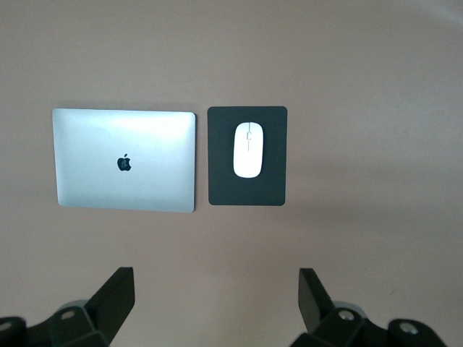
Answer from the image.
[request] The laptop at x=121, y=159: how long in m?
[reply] approximately 0.305 m
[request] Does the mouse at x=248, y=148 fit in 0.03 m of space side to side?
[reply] no
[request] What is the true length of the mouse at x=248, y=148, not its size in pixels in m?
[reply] approximately 0.114 m
